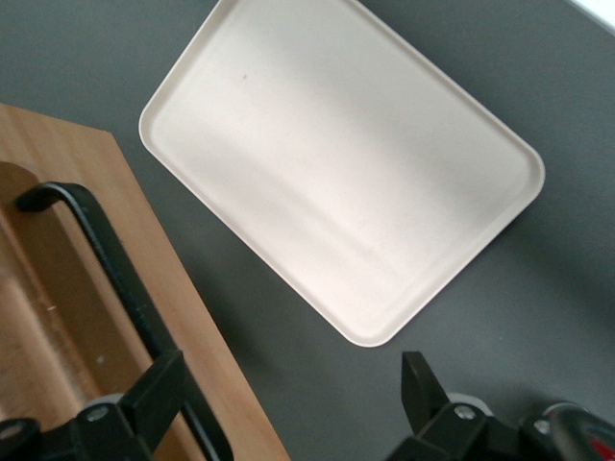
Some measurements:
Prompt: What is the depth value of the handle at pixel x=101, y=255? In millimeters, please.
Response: 171

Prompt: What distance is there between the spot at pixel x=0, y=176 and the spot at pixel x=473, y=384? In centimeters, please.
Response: 44.3

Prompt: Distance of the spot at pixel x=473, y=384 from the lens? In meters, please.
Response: 0.403

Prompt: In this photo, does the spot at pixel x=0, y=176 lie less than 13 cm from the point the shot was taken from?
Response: nope

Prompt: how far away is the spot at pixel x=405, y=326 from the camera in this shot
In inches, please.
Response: 16.2

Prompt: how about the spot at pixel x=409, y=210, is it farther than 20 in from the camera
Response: nope

